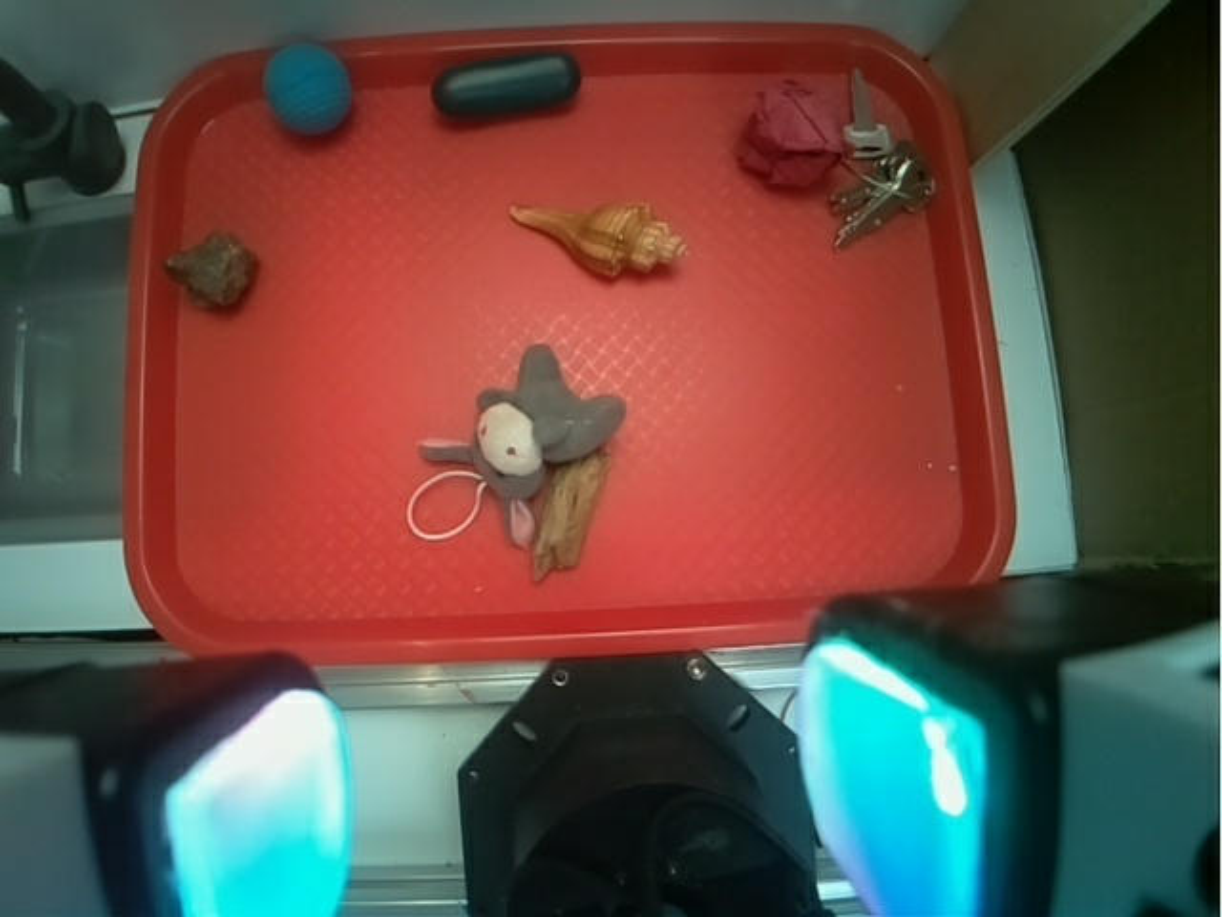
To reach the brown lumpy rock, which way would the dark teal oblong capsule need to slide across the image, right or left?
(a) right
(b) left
(b) left
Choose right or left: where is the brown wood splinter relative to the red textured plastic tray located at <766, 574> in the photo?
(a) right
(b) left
(b) left
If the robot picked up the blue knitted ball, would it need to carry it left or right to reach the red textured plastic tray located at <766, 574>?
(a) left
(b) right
(b) right
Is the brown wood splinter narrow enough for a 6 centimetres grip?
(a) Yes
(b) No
(a) Yes
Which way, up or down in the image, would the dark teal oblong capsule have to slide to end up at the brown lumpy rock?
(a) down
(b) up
(a) down
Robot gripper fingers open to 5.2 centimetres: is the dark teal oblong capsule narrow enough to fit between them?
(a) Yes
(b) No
(a) Yes
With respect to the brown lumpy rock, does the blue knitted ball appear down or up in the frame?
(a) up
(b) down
(a) up
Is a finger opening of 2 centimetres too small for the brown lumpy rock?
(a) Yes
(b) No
(a) Yes
